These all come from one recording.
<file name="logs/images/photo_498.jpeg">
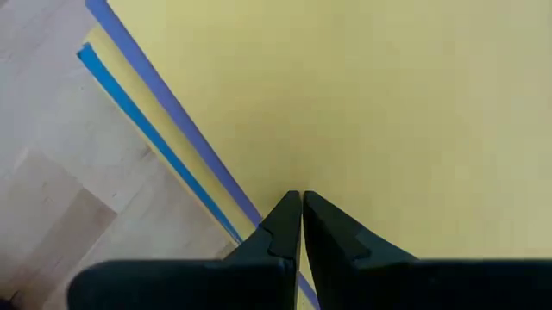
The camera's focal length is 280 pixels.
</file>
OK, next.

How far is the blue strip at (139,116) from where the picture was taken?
11.9 centimeters
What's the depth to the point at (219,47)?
11.4 centimeters
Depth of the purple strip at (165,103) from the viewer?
11.8 centimeters
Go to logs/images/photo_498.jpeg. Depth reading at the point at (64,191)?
12.1 centimeters
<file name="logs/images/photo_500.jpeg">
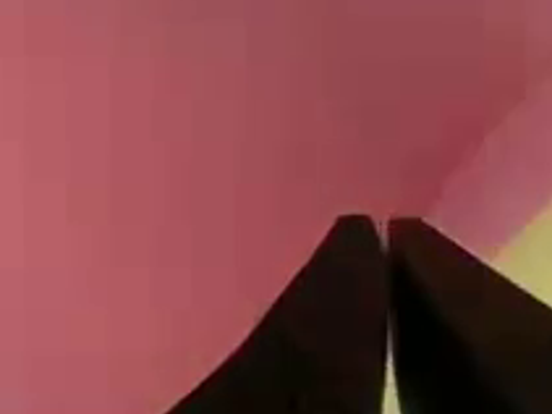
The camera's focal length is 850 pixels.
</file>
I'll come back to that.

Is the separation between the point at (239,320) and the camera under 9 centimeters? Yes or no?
no
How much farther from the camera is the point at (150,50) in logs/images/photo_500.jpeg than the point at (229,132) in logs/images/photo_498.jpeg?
3.6 centimeters
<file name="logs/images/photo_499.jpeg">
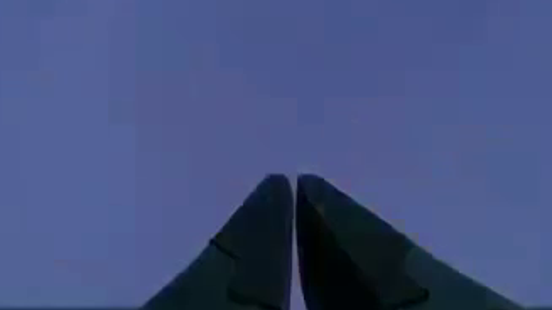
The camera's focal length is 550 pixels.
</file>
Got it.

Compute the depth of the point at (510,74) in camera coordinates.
15.4 centimeters
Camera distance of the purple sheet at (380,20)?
14.8 centimeters
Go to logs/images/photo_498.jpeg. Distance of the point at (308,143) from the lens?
12.2 centimeters
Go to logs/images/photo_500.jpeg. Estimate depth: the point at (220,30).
15.2 centimeters
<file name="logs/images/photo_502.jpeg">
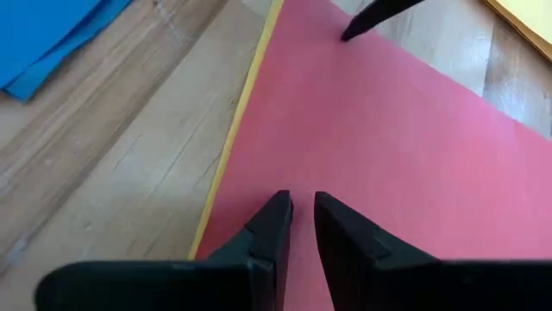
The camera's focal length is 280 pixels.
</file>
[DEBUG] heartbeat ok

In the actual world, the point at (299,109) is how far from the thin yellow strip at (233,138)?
2.8 centimeters
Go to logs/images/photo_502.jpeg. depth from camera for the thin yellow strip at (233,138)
9.8 centimeters
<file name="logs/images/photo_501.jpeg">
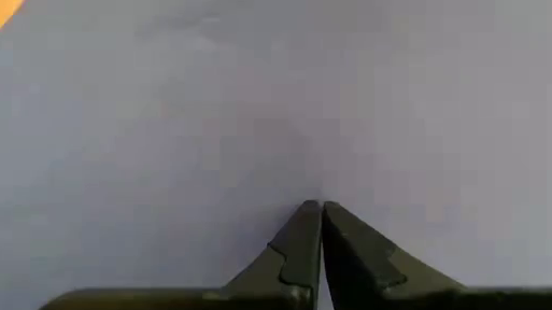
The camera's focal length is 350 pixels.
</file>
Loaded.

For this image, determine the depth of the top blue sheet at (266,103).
10.3 centimeters
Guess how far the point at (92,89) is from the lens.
9.6 centimeters
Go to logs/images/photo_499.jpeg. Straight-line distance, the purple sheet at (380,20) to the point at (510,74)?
4.0 centimeters
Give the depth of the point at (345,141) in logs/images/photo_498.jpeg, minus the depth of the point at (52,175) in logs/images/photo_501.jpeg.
2.8 centimeters
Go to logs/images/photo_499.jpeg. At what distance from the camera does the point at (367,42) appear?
15.1 centimeters
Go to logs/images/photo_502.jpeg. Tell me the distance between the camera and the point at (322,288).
10.4 centimeters
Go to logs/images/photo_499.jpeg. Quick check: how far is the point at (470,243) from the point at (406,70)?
5.9 centimeters
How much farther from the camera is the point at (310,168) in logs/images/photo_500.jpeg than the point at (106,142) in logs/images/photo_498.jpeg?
3.3 centimeters
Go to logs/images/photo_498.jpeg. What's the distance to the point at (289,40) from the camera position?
11.5 centimeters
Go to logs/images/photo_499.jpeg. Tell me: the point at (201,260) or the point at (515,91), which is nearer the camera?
the point at (201,260)
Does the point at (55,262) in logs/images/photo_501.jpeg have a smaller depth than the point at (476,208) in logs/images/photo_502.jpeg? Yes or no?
yes
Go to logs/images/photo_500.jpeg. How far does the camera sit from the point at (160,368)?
15.9 centimeters
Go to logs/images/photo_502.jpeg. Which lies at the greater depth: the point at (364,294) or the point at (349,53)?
the point at (349,53)
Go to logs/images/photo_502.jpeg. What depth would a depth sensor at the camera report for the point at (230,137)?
9.7 centimeters
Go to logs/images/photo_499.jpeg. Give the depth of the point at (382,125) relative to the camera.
16.0 centimeters
